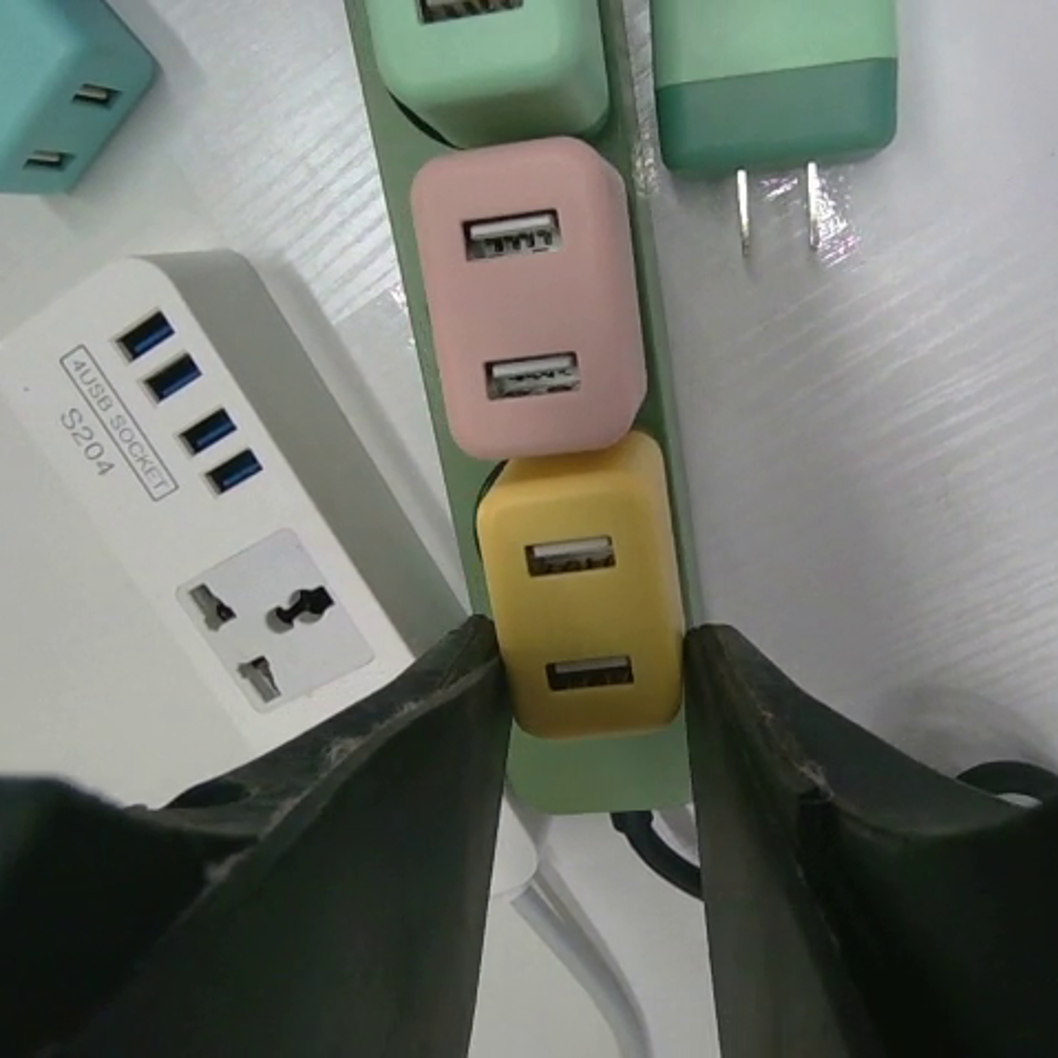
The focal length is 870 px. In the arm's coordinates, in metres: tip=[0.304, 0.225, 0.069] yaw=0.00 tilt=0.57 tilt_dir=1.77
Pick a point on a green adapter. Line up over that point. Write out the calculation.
Green adapter: pixel (489, 69)
Where the gripper would land: (597, 629)
Error right in the picture: about -0.010 m
Error up in the picture: about 0.084 m
Picture right, in the arm's axes = (cos(yaw), sin(yaw)) = (cos(0.00), sin(0.00)) = (1.000, 0.000)
Picture up, in the arm's axes = (-sin(yaw), cos(yaw)) = (0.000, 1.000)
Move = error right * picture right + error up * picture up = -0.010 * (1.000, 0.000) + 0.084 * (0.000, 1.000) = (-0.010, 0.084) m
Goal = tip + move = (0.304, 0.225) + (-0.010, 0.084) = (0.294, 0.309) m
Distance to move = sqrt((-0.010)^2 + 0.084^2) = 0.085 m
Already lined up (within 0.02 m)? 0.085 >= 0.02, so no
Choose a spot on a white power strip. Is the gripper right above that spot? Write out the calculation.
White power strip: pixel (164, 385)
Where the gripper would land: (597, 629)
Error right in the picture: about -0.093 m
Error up in the picture: about 0.036 m
Picture right, in the arm's axes = (cos(yaw), sin(yaw)) = (cos(0.00), sin(0.00)) = (1.000, 0.000)
Picture up, in the arm's axes = (-sin(yaw), cos(yaw)) = (0.000, 1.000)
Move = error right * picture right + error up * picture up = -0.093 * (1.000, 0.000) + 0.036 * (0.000, 1.000) = (-0.093, 0.036) m
Goal = tip + move = (0.304, 0.225) + (-0.093, 0.036) = (0.211, 0.261) m
Distance to move = sqrt((-0.093)^2 + 0.036^2) = 0.100 m
Lined up (within 0.02 m)? 0.100 >= 0.02, so no
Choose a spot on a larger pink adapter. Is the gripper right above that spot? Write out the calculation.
Larger pink adapter: pixel (522, 224)
Where the gripper would land: (597, 629)
Error right in the picture: about -0.007 m
Error up in the picture: about 0.066 m
Picture right, in the arm's axes = (cos(yaw), sin(yaw)) = (cos(0.00), sin(0.00)) = (1.000, 0.000)
Picture up, in the arm's axes = (-sin(yaw), cos(yaw)) = (0.000, 1.000)
Move = error right * picture right + error up * picture up = -0.007 * (1.000, 0.000) + 0.066 * (0.000, 1.000) = (-0.007, 0.066) m
Goal = tip + move = (0.304, 0.225) + (-0.007, 0.066) = (0.297, 0.291) m
Distance to move = sqrt((-0.007)^2 + 0.066^2) = 0.066 m
Lined up (within 0.02 m)? 0.066 >= 0.02, so no
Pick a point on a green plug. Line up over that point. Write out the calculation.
Green plug: pixel (767, 80)
Where the gripper would land: (597, 629)
Error right in the picture: about 0.025 m
Error up in the picture: about 0.090 m
Picture right, in the arm's axes = (cos(yaw), sin(yaw)) = (cos(0.00), sin(0.00)) = (1.000, 0.000)
Picture up, in the arm's axes = (-sin(yaw), cos(yaw)) = (0.000, 1.000)
Move = error right * picture right + error up * picture up = 0.025 * (1.000, 0.000) + 0.090 * (0.000, 1.000) = (0.025, 0.090) m
Goal = tip + move = (0.304, 0.225) + (0.025, 0.090) = (0.329, 0.315) m
Distance to move = sqrt(0.025^2 + 0.090^2) = 0.093 m
Already lined up (within 0.02 m)? 0.093 >= 0.02, so no
